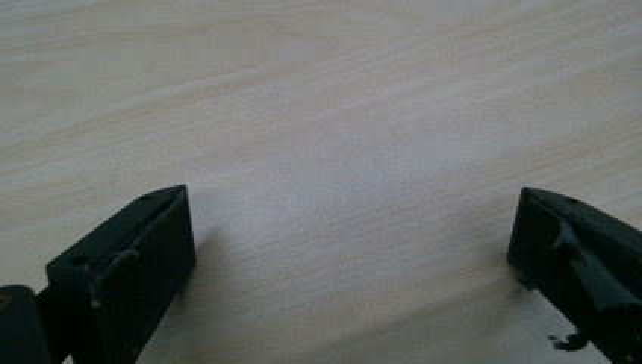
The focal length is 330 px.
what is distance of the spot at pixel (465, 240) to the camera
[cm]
10.3 centimeters.
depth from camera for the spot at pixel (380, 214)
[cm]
The depth is 10.8 centimeters.
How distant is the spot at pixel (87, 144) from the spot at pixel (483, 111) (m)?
Around 0.149 meters, point to point.
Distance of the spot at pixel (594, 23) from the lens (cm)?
Somewhere near 14.0 centimeters.
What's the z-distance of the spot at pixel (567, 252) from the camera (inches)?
I'd say 2.6 inches.
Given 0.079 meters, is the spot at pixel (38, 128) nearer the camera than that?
no
